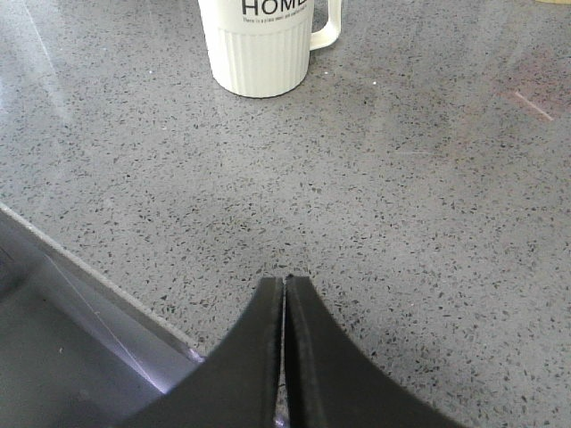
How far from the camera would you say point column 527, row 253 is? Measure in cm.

25.1 cm

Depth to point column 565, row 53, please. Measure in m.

0.366 m

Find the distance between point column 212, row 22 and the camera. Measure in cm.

28.8 cm

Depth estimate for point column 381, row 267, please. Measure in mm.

244 mm

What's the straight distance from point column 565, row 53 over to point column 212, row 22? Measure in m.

0.290 m

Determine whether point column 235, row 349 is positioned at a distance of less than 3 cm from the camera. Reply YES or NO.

NO

